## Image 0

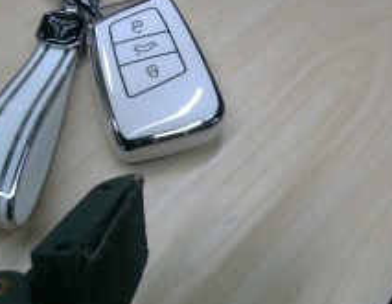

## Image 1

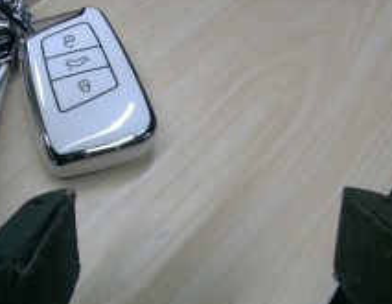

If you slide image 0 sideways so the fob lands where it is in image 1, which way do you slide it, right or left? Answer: left
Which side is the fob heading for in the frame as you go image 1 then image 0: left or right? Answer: right
